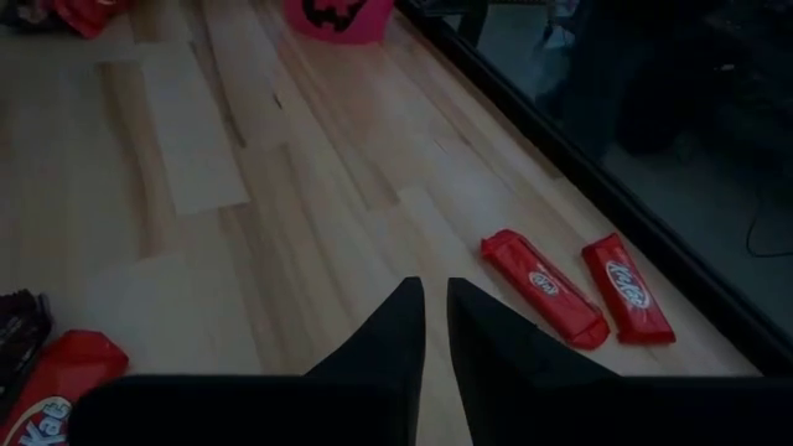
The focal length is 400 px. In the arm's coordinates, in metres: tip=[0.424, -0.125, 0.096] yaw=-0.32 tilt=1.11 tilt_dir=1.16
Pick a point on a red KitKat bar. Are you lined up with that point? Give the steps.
Red KitKat bar: at (635, 309)
Where the gripper would land if lowered straight down: (381, 419)
Gap right in the picture ≈ 0.157 m
Gap up in the picture ≈ 0.071 m
Picture right, in the arm's axes = (cos(yaw), sin(yaw)) = (cos(-0.32), sin(-0.32)) = (0.949, -0.315)
Picture up, in the arm's axes = (-sin(yaw), cos(yaw)) = (0.315, 0.949)
Move = gap right × picture right + gap up × picture up = 0.157 × (0.949, -0.315) + 0.071 × (0.315, 0.949) = (0.171, 0.018) m
Goal = tip + move = (0.424, -0.125) + (0.171, 0.018) = (0.595, -0.107) m
Length of the move = √(0.171² + 0.018²) = 0.172 m
Lined up (within 0.02 m)? 0.172 ≥ 0.02, so no
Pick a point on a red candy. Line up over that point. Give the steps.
Red candy: at (571, 314)
Where the gripper would land if lowered straight down: (381, 419)
Gap right in the picture ≈ 0.111 m
Gap up in the picture ≈ 0.063 m
Picture right, in the arm's axes = (cos(yaw), sin(yaw)) = (cos(-0.32), sin(-0.32)) = (0.949, -0.315)
Picture up, in the arm's axes = (-sin(yaw), cos(yaw)) = (0.315, 0.949)
Move = gap right × picture right + gap up × picture up = 0.111 × (0.949, -0.315) + 0.063 × (0.315, 0.949) = (0.125, 0.025) m
Goal = tip + move = (0.424, -0.125) + (0.125, 0.025) = (0.549, -0.100) m
Length of the move = √(0.125² + 0.025²) = 0.127 m
Lined up already (within 0.02 m)? 0.127 ≥ 0.02, so no
